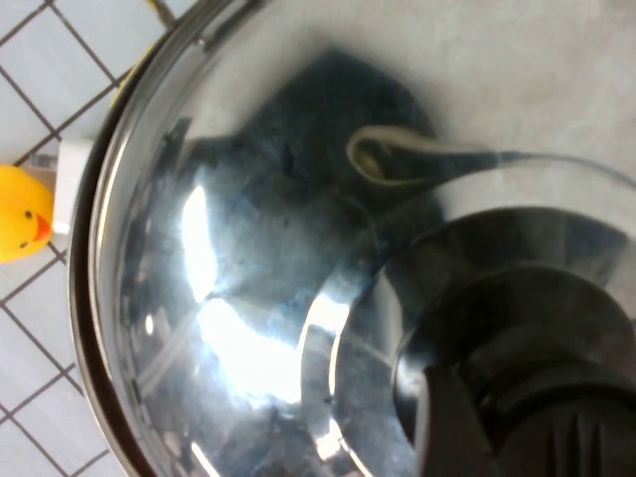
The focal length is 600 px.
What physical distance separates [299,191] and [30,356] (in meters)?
0.387

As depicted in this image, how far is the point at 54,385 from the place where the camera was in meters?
0.462

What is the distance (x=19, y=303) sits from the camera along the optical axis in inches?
17.64

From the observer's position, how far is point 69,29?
382mm

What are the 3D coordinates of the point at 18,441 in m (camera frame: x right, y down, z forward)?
(-0.230, 0.147, 0.469)

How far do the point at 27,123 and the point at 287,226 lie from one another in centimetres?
31.7

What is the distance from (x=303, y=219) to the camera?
0.145 meters

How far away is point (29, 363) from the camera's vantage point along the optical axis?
0.456 meters

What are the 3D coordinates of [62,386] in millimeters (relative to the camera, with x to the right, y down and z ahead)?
(-193, 102, 462)

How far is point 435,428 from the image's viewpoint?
0.304 feet

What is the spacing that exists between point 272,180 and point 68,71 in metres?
0.302

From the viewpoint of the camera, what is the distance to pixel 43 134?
397mm

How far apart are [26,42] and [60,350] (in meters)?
0.219

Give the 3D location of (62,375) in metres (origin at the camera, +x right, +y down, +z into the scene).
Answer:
(-0.192, 0.094, 0.461)

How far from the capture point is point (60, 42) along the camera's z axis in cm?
38.4

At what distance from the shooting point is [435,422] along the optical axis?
0.309ft

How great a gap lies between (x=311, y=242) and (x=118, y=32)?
0.987 feet
